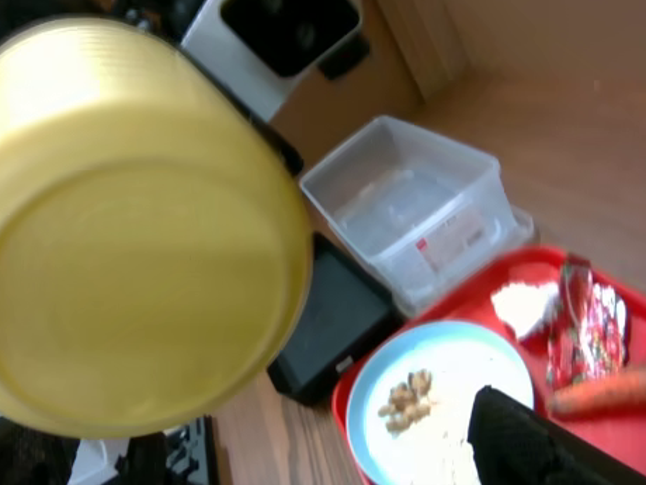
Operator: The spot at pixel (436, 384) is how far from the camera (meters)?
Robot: 0.481 m
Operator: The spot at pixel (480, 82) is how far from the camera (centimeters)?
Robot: 89.9 cm
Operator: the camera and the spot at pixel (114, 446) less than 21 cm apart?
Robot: no
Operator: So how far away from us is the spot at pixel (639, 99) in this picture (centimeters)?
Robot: 63.3 cm
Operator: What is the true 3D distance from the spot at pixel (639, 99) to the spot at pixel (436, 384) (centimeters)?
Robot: 46.9 cm
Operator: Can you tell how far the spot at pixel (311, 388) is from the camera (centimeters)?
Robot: 54.4 cm
